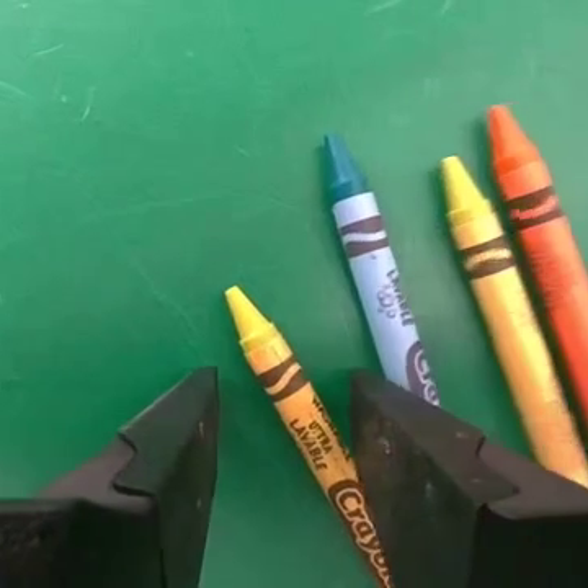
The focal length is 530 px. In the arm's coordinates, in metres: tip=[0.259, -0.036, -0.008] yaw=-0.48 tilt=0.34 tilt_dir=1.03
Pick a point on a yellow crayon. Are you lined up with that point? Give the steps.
Yellow crayon: at (285, 400)
Where the gripper would land: (285, 391)
Gap right in the picture: about 0.000 m
Gap up in the picture: about -0.001 m
Picture right, in the arm's axes = (cos(yaw), sin(yaw)) = (cos(-0.48), sin(-0.48)) = (0.887, -0.462)
Picture up, in the arm's axes = (-sin(yaw), cos(yaw)) = (0.462, 0.887)
Move = gap right * picture right + gap up * picture up = 0.000 * (0.887, -0.462) + (-0.001) * (0.462, 0.887) = (0.000, -0.001) m
Goal = tip + move = (0.259, -0.036) + (0.000, -0.001) = (0.259, -0.037) m
Length of the move = sqrt(0.000^2 + (-0.001)^2) = 0.001 m
Lined up (within 0.02 m)? 0.001 < 0.02, so yes
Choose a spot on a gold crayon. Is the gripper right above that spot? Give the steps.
Gold crayon: at (498, 311)
Where the gripper would land: (285, 391)
Gap right in the picture: about 0.041 m
Gap up in the picture: about 0.016 m
Picture right, in the arm's axes = (cos(yaw), sin(yaw)) = (cos(-0.48), sin(-0.48)) = (0.887, -0.462)
Picture up, in the arm's axes = (-sin(yaw), cos(yaw)) = (0.462, 0.887)
Move = gap right * picture right + gap up * picture up = 0.041 * (0.887, -0.462) + 0.016 * (0.462, 0.887) = (0.044, -0.005) m
Goal = tip + move = (0.259, -0.036) + (0.044, -0.005) = (0.303, -0.041) m
Length of the move = sqrt(0.044^2 + (-0.005)^2) = 0.044 m
Lined up (within 0.02 m)? 0.044 >= 0.02, so no
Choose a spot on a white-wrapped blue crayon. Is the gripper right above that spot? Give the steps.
White-wrapped blue crayon: at (379, 286)
Where the gripper would land: (285, 391)
Gap right in the picture: about 0.018 m
Gap up in the picture: about 0.021 m
Picture right, in the arm's axes = (cos(yaw), sin(yaw)) = (cos(-0.48), sin(-0.48)) = (0.887, -0.462)
Picture up, in the arm's axes = (-sin(yaw), cos(yaw)) = (0.462, 0.887)
Move = gap right * picture right + gap up * picture up = 0.018 * (0.887, -0.462) + 0.021 * (0.462, 0.887) = (0.026, 0.010) m
Goal = tip + move = (0.259, -0.036) + (0.026, 0.010) = (0.285, -0.026) m
Length of the move = sqrt(0.026^2 + 0.010^2) = 0.028 m
Lined up (within 0.02 m)? 0.028 >= 0.02, so no
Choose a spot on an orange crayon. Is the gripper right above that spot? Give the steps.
Orange crayon: at (559, 294)
Where the gripper would land: (285, 391)
Gap right in the picture: about 0.054 m
Gap up in the picture: about 0.019 m
Picture right, in the arm's axes = (cos(yaw), sin(yaw)) = (cos(-0.48), sin(-0.48)) = (0.887, -0.462)
Picture up, in the arm's axes = (-sin(yaw), cos(yaw)) = (0.462, 0.887)
Move = gap right * picture right + gap up * picture up = 0.054 * (0.887, -0.462) + 0.019 * (0.462, 0.887) = (0.057, -0.008) m
Goal = tip + move = (0.259, -0.036) + (0.057, -0.008) = (0.316, -0.044) m
Length of the move = sqrt(0.057^2 + (-0.008)^2) = 0.058 m
Lined up (within 0.02 m)? 0.058 >= 0.02, so no
